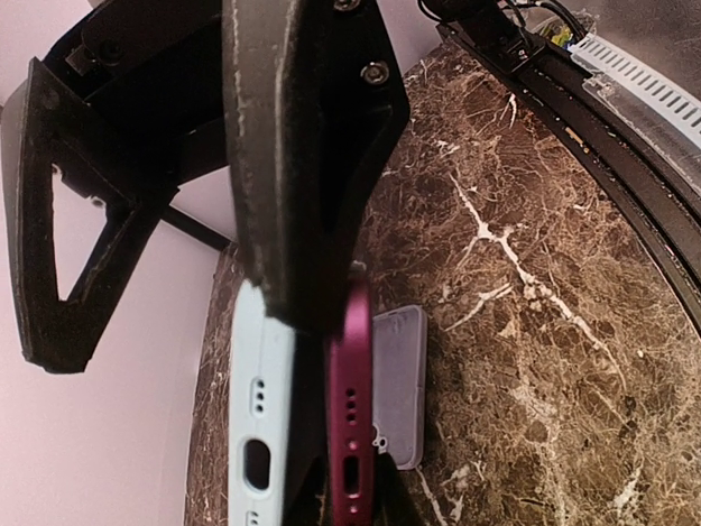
The range from the camera to pixel (577, 516) is 18 cm.
The range from the camera to pixel (277, 389) is 6 cm.
The range from the camera to pixel (313, 518) is 6 cm.
The range from the camera to pixel (361, 470) is 6 cm.
